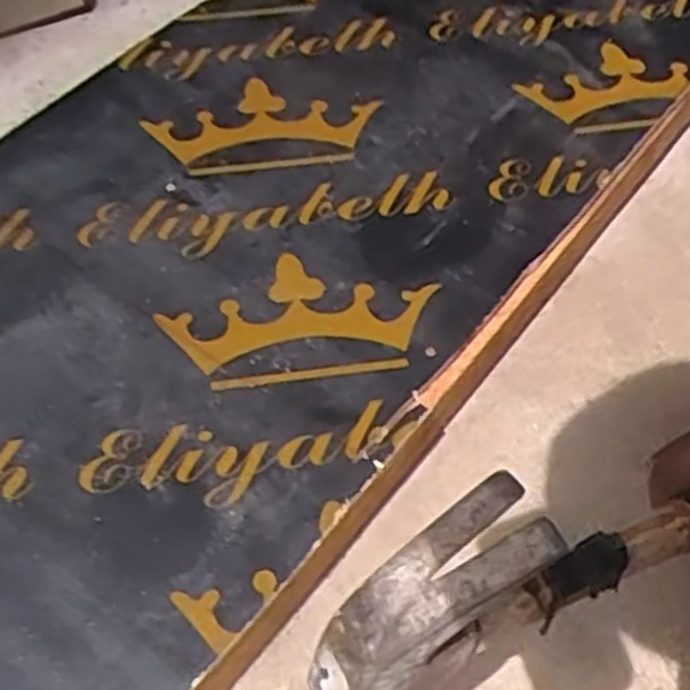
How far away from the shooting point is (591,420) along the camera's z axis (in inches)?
21.34

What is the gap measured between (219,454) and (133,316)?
0.114m

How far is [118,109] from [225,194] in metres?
0.123

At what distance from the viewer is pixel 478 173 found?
60.8 cm

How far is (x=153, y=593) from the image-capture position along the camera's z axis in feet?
1.381

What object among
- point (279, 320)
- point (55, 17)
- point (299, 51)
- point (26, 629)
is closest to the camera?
point (26, 629)

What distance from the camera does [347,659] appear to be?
0.263 meters

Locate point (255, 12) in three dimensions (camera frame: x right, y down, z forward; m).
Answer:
(-0.075, -0.276, 0.724)

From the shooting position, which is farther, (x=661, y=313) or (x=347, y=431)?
(x=661, y=313)

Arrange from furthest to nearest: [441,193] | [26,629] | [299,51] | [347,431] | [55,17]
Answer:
[55,17]
[299,51]
[441,193]
[347,431]
[26,629]

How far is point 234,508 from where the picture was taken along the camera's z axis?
45.1cm

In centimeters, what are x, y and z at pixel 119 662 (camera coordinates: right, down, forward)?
(-10.8, 15.2, 40.2)

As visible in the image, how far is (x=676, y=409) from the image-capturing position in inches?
21.54

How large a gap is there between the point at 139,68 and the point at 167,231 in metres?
0.183

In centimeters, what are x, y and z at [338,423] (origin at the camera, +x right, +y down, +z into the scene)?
(-0.4, 4.4, 48.2)

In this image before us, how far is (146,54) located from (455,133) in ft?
0.845

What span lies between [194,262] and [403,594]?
13.45 inches

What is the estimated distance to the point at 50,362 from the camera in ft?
1.662

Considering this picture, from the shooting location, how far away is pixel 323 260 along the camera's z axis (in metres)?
0.553

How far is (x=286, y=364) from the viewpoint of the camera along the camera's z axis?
50.8cm

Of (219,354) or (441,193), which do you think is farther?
(441,193)

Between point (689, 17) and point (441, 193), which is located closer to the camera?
point (441, 193)

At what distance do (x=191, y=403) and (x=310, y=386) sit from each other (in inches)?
2.73
